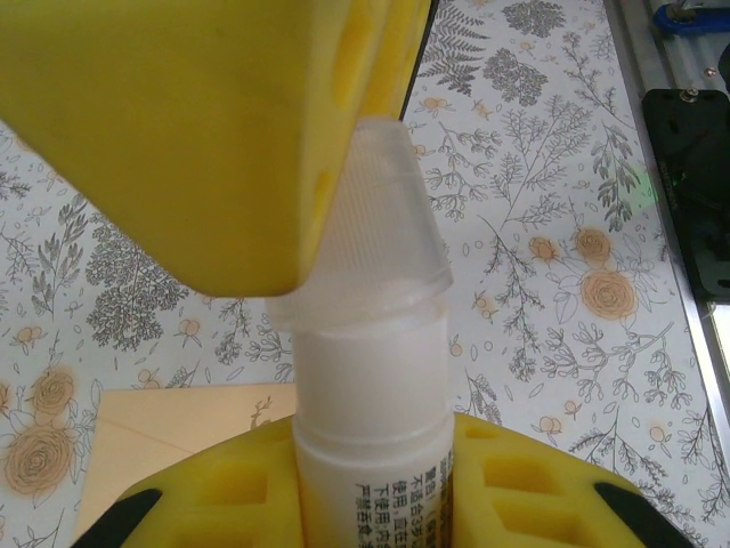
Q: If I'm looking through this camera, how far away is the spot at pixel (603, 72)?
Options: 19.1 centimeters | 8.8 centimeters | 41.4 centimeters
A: 41.4 centimeters
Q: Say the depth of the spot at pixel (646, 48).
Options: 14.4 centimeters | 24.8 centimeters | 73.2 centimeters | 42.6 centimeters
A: 42.6 centimeters
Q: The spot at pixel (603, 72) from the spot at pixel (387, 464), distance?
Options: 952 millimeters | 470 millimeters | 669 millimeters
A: 470 millimeters
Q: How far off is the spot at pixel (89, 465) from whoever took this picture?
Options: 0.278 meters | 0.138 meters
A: 0.278 meters
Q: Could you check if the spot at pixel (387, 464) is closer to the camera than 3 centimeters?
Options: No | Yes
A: No
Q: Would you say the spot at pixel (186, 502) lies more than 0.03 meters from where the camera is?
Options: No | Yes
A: Yes
